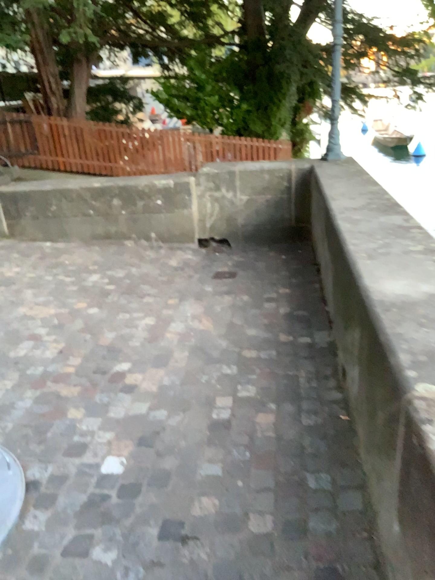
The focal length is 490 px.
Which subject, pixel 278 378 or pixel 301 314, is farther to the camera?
pixel 301 314

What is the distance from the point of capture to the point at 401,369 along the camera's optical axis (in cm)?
132

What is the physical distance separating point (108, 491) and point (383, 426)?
1.07m

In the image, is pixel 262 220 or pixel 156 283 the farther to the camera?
pixel 262 220

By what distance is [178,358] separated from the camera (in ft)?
9.51

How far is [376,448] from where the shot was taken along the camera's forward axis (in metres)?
1.65

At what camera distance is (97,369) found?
2822mm

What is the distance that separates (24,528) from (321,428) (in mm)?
1260

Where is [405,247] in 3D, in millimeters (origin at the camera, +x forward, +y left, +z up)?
(2289, -887, 172)

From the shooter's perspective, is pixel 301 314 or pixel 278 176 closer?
pixel 301 314

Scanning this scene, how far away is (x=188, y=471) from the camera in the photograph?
1.98m

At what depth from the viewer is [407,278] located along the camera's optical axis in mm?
1928

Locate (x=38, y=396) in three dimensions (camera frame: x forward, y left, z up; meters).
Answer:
(2.57, 0.94, -0.59)

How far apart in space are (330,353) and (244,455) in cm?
102

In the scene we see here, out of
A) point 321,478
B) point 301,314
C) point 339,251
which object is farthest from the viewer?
point 301,314

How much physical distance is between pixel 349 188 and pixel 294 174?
4.90ft

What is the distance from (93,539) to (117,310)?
6.72 feet

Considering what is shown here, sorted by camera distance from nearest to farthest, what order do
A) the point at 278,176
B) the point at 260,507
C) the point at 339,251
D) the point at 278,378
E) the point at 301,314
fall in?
the point at 260,507
the point at 339,251
the point at 278,378
the point at 301,314
the point at 278,176

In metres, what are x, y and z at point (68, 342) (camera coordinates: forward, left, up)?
(3.16, 0.96, -0.38)

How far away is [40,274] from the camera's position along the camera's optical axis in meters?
4.36

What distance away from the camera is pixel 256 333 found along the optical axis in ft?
10.3

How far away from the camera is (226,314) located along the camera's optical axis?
3430mm

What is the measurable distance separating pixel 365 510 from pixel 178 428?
89cm
